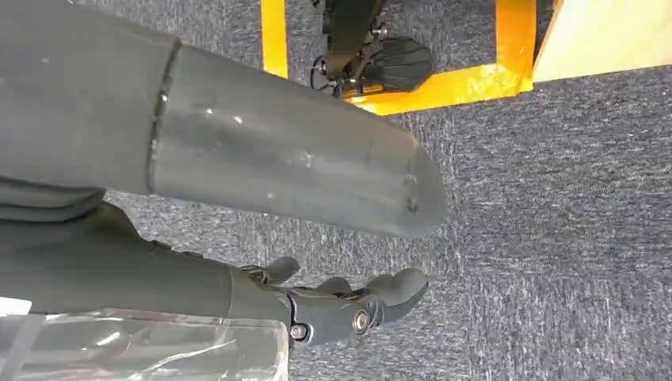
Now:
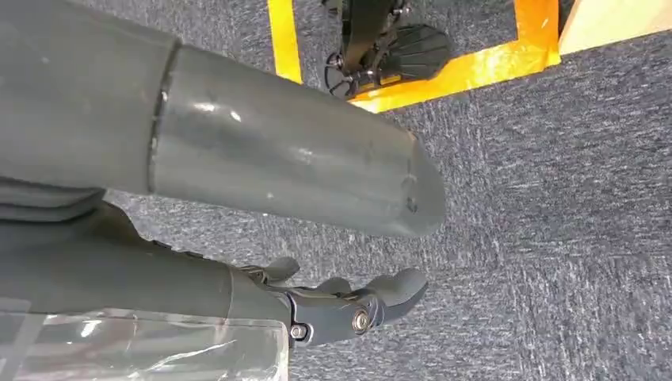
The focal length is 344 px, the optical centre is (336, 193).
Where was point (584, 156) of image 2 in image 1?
[545, 181]
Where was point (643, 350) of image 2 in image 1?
[578, 363]
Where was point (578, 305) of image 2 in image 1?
[527, 318]
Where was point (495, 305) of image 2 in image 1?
[452, 313]
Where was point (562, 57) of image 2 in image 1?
[534, 84]
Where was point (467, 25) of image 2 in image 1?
[451, 43]
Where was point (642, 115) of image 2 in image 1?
[600, 147]
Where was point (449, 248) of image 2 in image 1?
[415, 255]
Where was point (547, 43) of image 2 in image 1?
[523, 69]
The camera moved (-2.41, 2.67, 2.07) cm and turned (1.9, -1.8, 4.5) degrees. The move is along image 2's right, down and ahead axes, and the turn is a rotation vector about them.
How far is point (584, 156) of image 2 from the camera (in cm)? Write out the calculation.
Match in image 1: (545, 181)
Lens distortion: small
Corrected for the turn = (545, 181) rotated by (-1.9, 1.8, -4.5) degrees = (559, 175)
Shift in x = 559 − 584 = -25 px
Pixels from centre = 559 − 336 = 223 px
Depth = (focal length × move right − pixels from centre × move ahead) ÷ shift = (344 × (-2.41) − 223 × 2.07) ÷ (-25) = (-829.04 − 461.61) ÷ (-25) = -1290.65 ÷ (-25) = 51.6 cm
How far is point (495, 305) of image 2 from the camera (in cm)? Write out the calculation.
Match in image 1: (452, 313)
Lens distortion: small
Corrected for the turn = (452, 313) rotated by (-1.9, 1.8, -4.5) degrees = (475, 317)
Shift in x = 475 − 495 = -20 px
Pixels from centre = 475 − 336 = 139 px
Depth = (focal length × move right − pixels from centre × move ahead) ÷ shift = (344 × (-2.41) − 139 × 2.07) ÷ (-20) = (-829.04 − 287.73) ÷ (-20) = -1116.77 ÷ (-20) = 55.8 cm
